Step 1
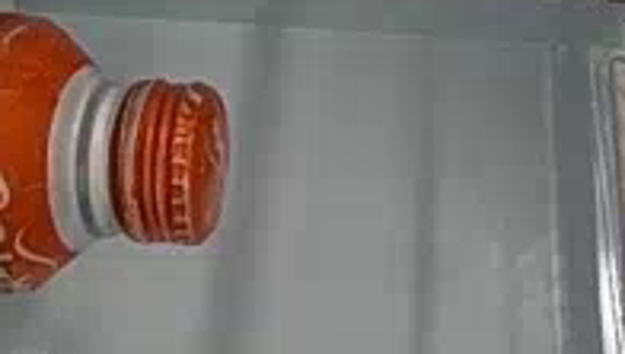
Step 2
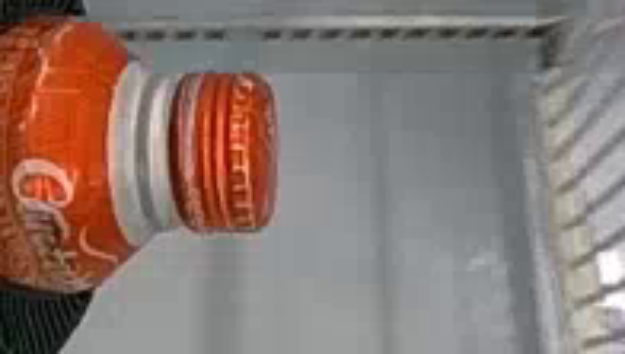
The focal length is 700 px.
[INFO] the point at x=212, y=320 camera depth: 328mm
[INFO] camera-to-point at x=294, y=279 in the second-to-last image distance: 293mm
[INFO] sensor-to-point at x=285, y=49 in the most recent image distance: 347mm
